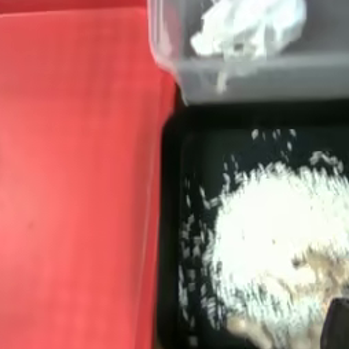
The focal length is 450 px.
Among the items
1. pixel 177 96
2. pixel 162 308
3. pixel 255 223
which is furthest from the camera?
pixel 177 96

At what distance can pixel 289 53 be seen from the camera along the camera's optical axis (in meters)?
0.371

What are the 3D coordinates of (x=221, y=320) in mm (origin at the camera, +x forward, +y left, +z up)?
(342, -33, -108)

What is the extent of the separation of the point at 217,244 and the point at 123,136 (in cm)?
11.9

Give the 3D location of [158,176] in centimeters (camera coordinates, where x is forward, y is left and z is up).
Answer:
(33.5, 1.3, -0.1)

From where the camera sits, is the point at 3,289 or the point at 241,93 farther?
the point at 3,289

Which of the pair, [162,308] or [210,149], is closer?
[162,308]

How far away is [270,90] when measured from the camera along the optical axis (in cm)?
32.2

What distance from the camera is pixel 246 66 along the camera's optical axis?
0.925ft

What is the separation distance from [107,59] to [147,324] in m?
0.230

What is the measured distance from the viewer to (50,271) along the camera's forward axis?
37.0cm

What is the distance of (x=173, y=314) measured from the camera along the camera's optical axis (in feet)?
1.123

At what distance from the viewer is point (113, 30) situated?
0.405m

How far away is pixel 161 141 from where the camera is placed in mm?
340

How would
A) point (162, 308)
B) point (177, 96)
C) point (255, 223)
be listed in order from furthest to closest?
point (177, 96), point (255, 223), point (162, 308)

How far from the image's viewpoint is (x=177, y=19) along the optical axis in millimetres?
334

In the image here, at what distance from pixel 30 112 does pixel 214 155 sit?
0.574 feet

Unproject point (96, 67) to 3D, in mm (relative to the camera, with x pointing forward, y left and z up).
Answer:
(401, 72, 98)

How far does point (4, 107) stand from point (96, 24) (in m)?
0.119

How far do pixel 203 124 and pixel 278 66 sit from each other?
0.098m

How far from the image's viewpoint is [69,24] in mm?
414

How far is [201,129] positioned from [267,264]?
11.6 centimetres

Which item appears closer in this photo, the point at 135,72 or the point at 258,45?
the point at 258,45
